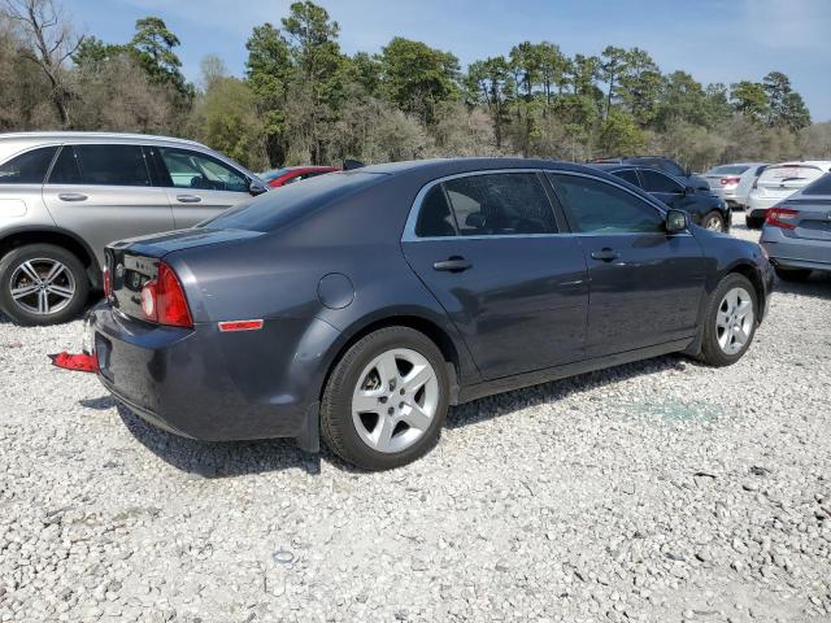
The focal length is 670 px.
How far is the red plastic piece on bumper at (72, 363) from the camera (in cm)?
382.4
